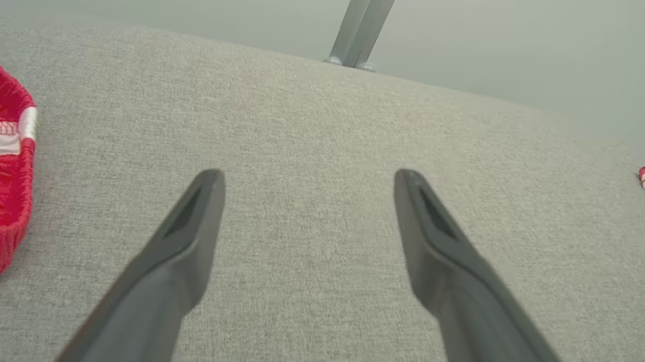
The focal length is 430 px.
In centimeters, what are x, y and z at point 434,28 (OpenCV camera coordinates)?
(19.7, -27.1, 74.7)

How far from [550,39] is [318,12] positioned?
17.75 inches

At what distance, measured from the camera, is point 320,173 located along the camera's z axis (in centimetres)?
27.7

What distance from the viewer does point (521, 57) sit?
82.1 cm

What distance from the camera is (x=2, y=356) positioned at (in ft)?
0.48

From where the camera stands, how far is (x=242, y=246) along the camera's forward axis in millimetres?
216

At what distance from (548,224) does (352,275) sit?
7.02 inches

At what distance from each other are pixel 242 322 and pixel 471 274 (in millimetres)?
136

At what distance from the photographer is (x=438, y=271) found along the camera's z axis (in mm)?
81

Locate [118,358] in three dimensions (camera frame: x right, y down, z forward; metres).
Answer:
(-0.030, 0.026, 0.061)

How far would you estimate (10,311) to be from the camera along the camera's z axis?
0.16 meters

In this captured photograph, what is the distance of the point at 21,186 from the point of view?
0.576 feet

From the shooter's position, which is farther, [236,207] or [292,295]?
[236,207]

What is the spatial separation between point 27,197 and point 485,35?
0.79 metres

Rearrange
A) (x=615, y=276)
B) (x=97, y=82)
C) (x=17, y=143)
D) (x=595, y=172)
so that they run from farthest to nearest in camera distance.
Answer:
1. (x=595, y=172)
2. (x=615, y=276)
3. (x=97, y=82)
4. (x=17, y=143)

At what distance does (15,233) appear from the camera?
156mm

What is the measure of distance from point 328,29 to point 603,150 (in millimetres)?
439

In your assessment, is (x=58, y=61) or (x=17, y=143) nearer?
(x=17, y=143)

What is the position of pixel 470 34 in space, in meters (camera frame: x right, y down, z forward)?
(0.267, -0.266, 0.768)

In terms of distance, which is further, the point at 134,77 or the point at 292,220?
the point at 134,77

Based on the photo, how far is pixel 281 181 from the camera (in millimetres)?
260

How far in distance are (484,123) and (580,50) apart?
559 mm

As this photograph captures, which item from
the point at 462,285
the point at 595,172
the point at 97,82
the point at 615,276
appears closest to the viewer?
the point at 462,285
